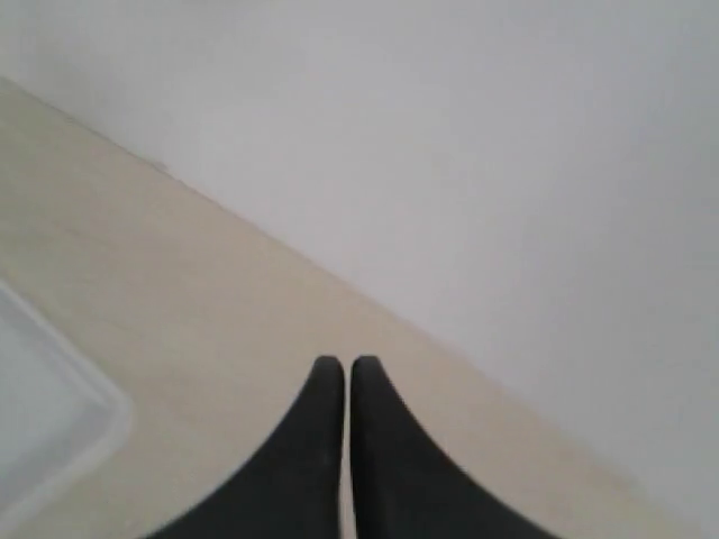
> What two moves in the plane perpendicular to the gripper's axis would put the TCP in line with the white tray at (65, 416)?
Left 19.3 centimetres, down 16.6 centimetres.
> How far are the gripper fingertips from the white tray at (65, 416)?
Roughly 33.1 centimetres.
